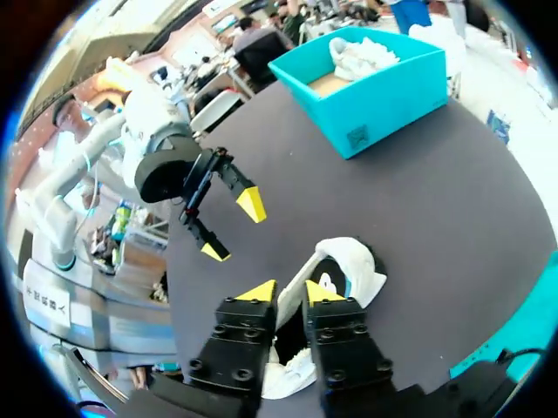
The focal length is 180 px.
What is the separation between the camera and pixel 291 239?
0.323 metres

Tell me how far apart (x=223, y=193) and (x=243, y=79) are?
7.321 feet

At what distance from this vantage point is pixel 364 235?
262 millimetres

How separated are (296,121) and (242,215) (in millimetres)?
282

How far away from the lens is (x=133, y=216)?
4.927 feet

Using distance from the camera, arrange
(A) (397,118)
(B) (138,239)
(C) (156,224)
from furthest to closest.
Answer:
1. (C) (156,224)
2. (B) (138,239)
3. (A) (397,118)

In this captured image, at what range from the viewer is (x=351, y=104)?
225 mm

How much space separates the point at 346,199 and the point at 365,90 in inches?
7.17

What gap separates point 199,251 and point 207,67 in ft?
10.459

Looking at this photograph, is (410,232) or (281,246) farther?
(281,246)

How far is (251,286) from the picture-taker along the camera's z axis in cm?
32.8

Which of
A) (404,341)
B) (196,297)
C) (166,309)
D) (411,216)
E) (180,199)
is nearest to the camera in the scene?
(404,341)

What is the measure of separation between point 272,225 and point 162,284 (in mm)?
1943

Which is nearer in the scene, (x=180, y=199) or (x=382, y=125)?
(x=382, y=125)

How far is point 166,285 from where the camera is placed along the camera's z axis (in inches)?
59.87

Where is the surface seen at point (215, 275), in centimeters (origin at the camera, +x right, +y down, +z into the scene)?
(-17.5, 14.3, 38.5)

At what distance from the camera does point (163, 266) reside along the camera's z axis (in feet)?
5.716

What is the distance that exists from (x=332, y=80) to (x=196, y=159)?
482 millimetres

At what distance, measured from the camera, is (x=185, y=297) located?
0.418 metres

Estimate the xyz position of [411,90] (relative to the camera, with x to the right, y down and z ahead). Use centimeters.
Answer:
(20.5, -21.3, 20.9)

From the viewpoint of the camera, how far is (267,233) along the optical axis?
0.355 m

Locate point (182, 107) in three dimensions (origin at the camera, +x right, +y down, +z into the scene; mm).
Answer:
(-1774, -1750, 2247)

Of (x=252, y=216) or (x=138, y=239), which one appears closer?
(x=252, y=216)
